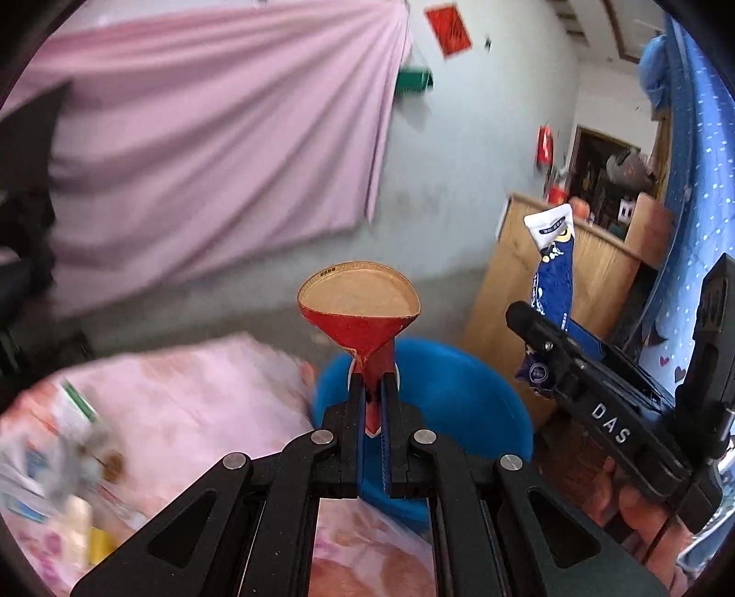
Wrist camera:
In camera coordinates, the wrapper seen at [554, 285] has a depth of 15 cm.
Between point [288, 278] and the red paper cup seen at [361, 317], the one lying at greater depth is point [288, 278].
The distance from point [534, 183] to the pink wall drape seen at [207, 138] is 272 cm.
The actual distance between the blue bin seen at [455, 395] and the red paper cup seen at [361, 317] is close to 36 cm.
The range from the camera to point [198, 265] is 84 cm.
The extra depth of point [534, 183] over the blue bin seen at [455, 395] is 180 cm.
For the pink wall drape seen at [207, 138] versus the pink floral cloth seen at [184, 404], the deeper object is the pink wall drape.
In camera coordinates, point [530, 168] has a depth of 201 cm.
